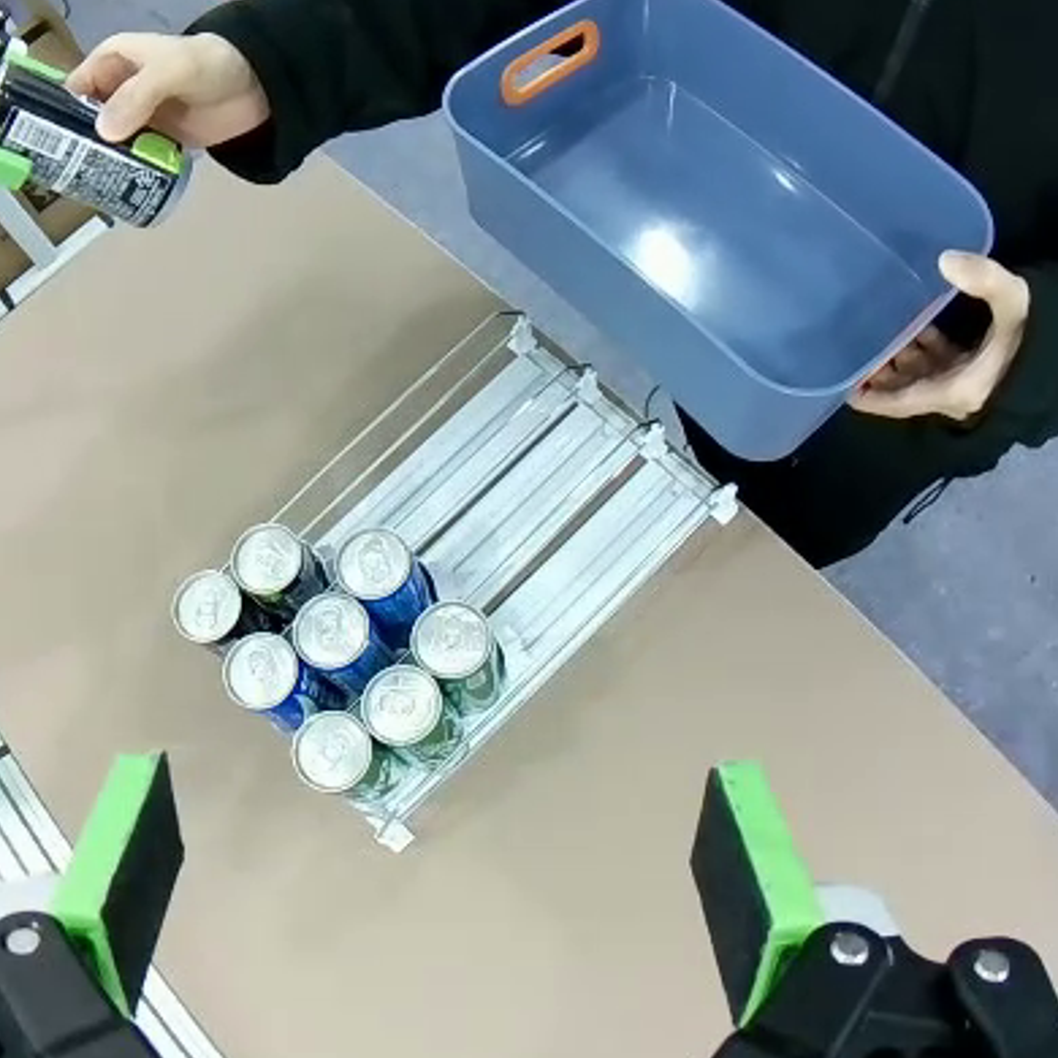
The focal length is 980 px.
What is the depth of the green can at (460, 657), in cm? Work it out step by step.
Physical span ≈ 4.5 cm
Edges: (434, 676), (491, 635)
Apparent span = √((491 - 434)² + (676 - 635)²) = 70 px
Distance = focal length × physical span / apparent span = 980 × 4.5 / 70 = 63.0 cm
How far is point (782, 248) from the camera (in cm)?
56.4
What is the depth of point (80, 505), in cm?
86.2
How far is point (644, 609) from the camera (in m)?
0.741
